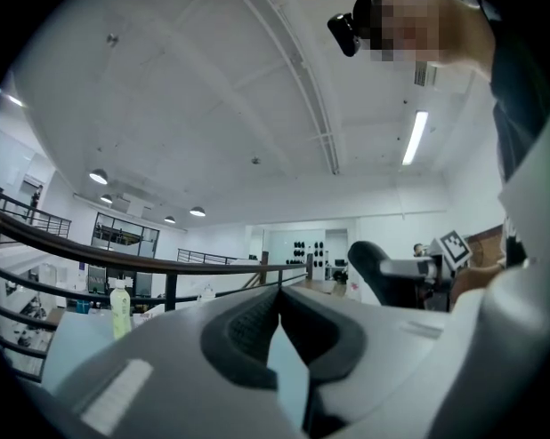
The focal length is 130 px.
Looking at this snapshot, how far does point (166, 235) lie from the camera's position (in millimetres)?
6236

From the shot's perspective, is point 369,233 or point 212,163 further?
point 212,163

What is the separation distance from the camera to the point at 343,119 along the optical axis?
2.068 meters

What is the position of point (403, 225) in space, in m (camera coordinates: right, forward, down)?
(3.148, 2.532, 0.132)

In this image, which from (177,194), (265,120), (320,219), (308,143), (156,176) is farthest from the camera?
(177,194)

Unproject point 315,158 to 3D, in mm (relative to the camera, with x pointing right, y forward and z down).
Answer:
(1084, 3363, -1649)

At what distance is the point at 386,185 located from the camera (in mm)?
2855

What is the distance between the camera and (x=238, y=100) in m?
1.961

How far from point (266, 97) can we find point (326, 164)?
2.341m

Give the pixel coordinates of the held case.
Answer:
[370,263]

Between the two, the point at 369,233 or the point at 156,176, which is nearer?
the point at 369,233

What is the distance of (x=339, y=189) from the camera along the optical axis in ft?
11.327

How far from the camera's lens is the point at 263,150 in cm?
324.4

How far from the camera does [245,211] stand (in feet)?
15.593

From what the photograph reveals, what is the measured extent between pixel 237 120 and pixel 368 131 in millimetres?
2740

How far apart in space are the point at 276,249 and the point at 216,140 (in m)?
4.776

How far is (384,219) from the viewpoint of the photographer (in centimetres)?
280.8

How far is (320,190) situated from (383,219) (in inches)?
72.14
